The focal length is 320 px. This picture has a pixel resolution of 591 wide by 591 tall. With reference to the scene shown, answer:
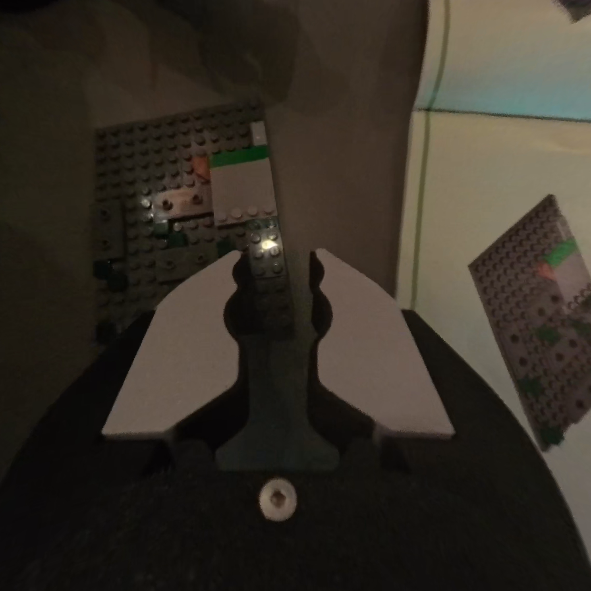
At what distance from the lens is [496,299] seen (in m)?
0.153

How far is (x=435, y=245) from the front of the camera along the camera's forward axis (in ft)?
0.514

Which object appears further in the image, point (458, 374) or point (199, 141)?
point (199, 141)

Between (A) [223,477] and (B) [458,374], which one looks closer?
(A) [223,477]

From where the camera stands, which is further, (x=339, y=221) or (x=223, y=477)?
(x=339, y=221)

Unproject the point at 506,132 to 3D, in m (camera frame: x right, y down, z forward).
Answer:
(0.106, -0.083, 0.162)

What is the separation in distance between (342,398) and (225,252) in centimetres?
10.5

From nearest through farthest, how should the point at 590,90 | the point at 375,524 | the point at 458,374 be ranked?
1. the point at 375,524
2. the point at 458,374
3. the point at 590,90

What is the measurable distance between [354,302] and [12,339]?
0.581 feet

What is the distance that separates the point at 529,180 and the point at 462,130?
4.0 cm

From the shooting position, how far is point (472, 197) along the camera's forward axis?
159 mm

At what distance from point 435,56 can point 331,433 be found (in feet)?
0.577

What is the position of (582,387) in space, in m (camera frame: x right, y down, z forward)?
(0.122, 0.039, 0.147)

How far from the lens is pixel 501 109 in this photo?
6.37 inches

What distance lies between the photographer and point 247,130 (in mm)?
169

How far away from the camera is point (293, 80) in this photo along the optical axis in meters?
0.175

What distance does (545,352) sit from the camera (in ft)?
0.489

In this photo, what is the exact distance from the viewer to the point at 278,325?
151mm

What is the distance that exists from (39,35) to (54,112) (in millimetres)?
60

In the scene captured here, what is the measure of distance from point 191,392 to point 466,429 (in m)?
0.057

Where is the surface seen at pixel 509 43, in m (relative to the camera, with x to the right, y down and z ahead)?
(0.101, -0.120, 0.150)

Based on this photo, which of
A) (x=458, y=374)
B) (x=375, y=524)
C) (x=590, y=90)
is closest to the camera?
(x=375, y=524)

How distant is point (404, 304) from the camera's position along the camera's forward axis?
0.154 m
